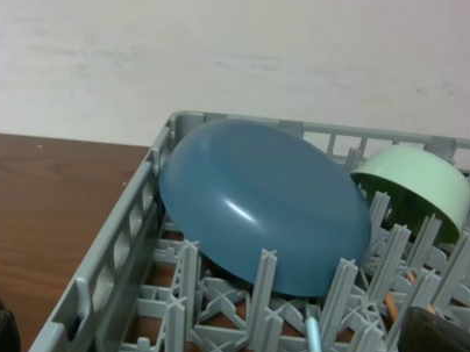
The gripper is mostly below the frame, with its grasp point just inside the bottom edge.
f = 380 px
Operator: Is the closest approach of the TCP's axis to the blue bowl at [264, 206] within 1.7 inches? Yes or no?
Robot: no
Operator: the depth at the blue bowl? [inches] Reply in plain English.
Robot: Roughly 11.0 inches.
